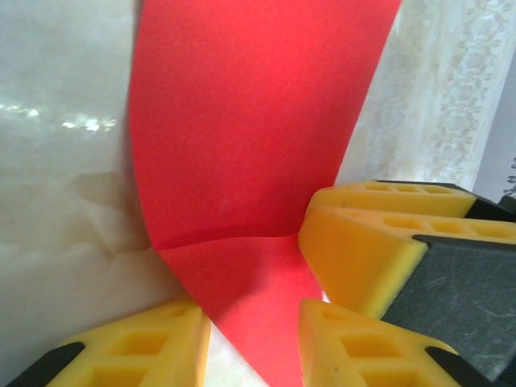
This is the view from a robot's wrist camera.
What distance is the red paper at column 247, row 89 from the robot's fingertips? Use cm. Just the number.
6.4
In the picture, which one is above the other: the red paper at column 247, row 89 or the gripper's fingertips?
the red paper at column 247, row 89
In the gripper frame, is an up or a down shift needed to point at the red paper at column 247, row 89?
up
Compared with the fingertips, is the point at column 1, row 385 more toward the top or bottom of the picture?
bottom
